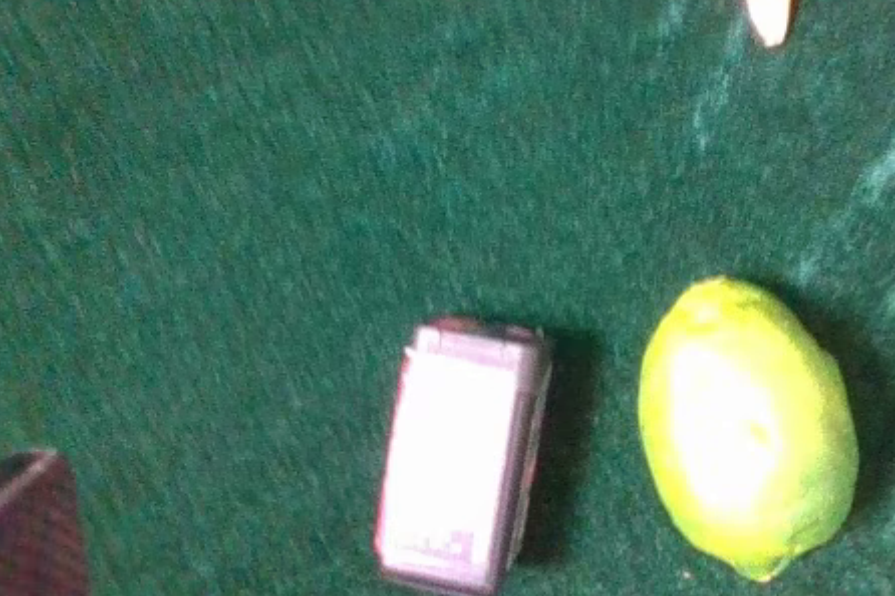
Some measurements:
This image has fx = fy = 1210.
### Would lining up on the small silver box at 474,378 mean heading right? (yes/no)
No.

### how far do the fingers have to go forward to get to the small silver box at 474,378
21.1 cm.

